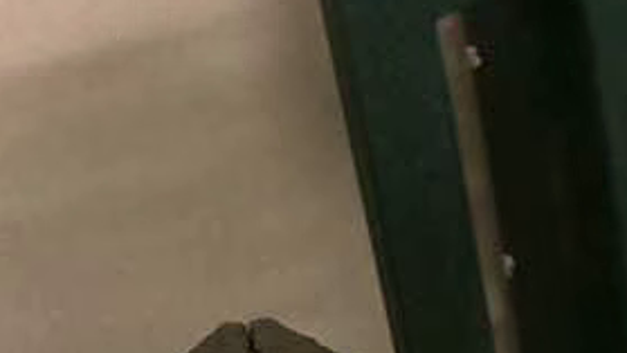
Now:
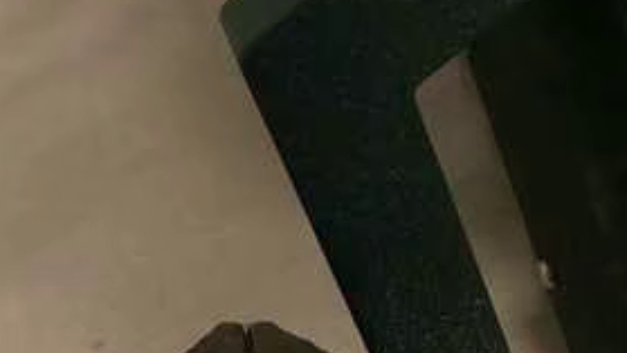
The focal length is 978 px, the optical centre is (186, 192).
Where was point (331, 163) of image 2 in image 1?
moved
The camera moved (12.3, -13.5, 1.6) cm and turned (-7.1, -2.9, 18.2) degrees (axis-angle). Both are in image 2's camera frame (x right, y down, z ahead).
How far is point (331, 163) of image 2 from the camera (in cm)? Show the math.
Same point in image 1: it moved, so can't triangulate
Depth ≈ 11.2 cm
